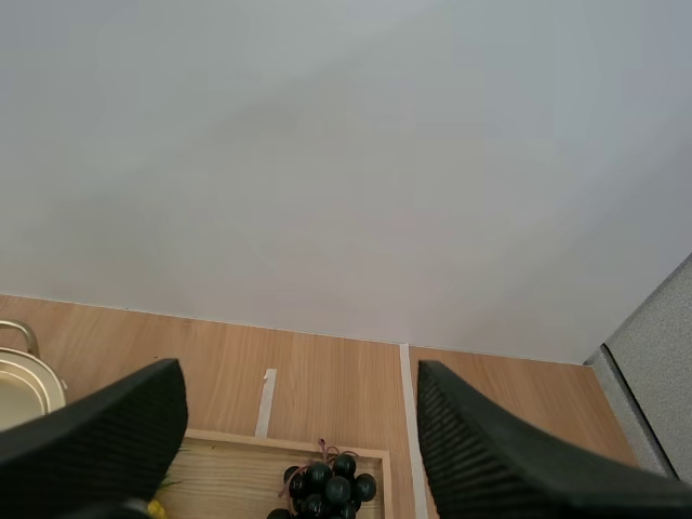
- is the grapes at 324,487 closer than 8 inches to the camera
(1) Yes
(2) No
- (2) No
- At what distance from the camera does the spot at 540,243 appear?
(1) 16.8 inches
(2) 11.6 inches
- (1) 16.8 inches
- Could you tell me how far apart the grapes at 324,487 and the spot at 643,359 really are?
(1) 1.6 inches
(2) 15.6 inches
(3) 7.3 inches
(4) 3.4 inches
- (2) 15.6 inches
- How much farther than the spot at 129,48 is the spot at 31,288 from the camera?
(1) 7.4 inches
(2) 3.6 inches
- (1) 7.4 inches
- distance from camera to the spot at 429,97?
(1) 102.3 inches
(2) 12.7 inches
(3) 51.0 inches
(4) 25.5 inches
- (2) 12.7 inches
